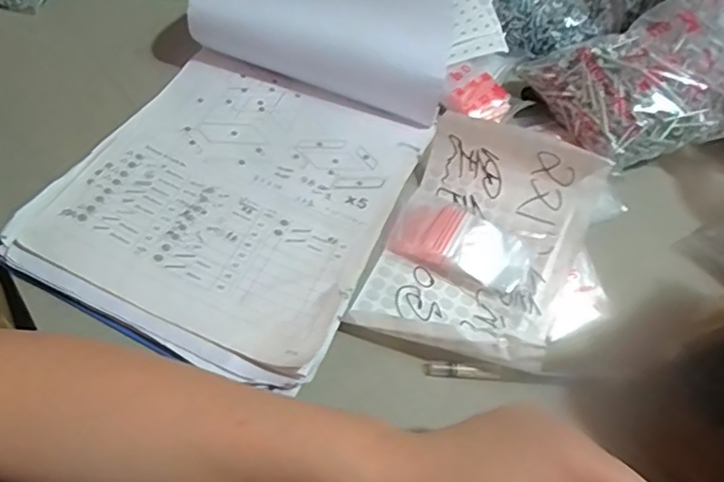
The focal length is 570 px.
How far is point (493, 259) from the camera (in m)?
0.374
